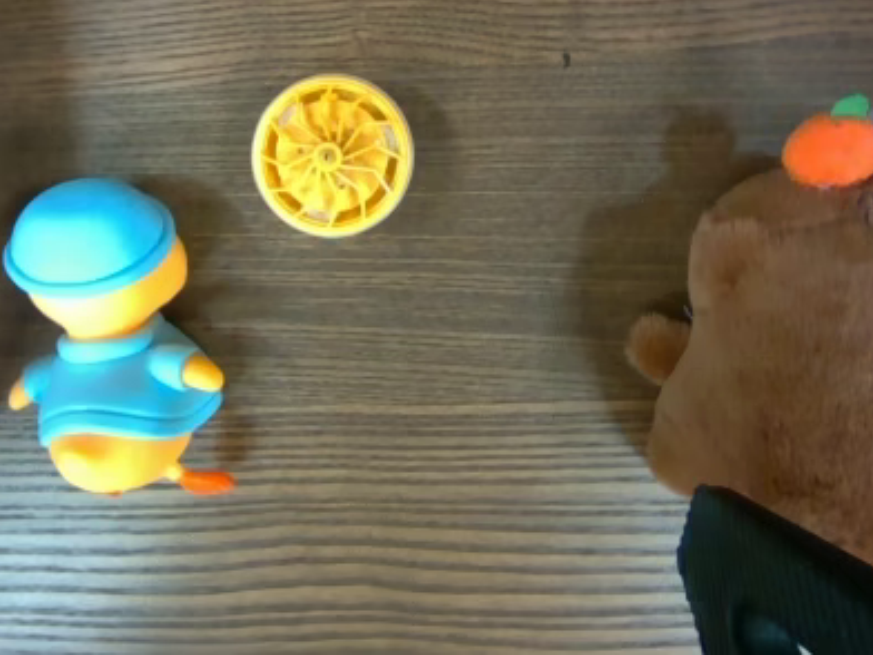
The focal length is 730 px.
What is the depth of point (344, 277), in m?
0.259
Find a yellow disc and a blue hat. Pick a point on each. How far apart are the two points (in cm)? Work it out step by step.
Yellow disc: pixel (332, 152), depth ≈ 22.9 cm
Blue hat: pixel (96, 235), depth ≈ 21.8 cm
Difference in the image plane ≈ 7.6 cm
Depth difference = 22.9 - 21.8 = 1.1 cm
Distance = √(difference in the image plane² + depth difference²) = √(7.6² + 1.1²) = 7.7 cm
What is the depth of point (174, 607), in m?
0.283
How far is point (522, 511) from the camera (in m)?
0.265
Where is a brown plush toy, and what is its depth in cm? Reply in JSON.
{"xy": [849, 399], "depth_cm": 17.4}
